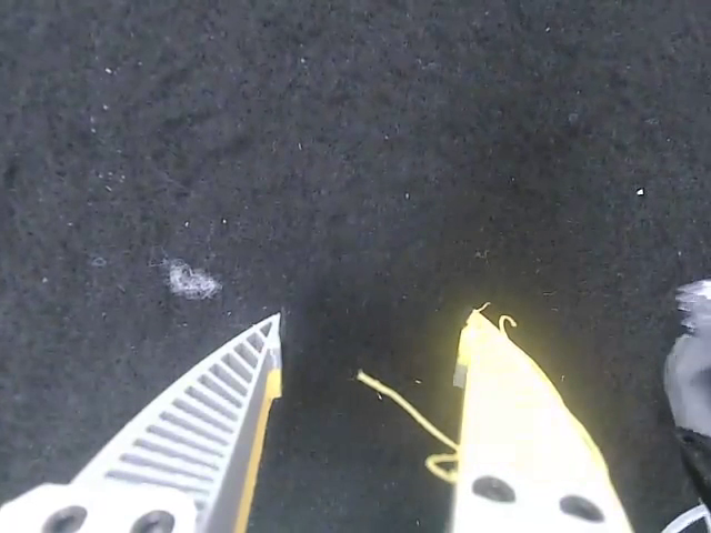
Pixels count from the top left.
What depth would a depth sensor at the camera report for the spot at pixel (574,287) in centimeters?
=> 16.3 cm or so.
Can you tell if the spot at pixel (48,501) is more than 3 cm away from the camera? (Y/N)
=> Y
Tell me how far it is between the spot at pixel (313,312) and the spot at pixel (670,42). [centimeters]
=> About 15.1 cm, straight-line.
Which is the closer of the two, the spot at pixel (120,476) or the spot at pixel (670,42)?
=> I'd say the spot at pixel (120,476).
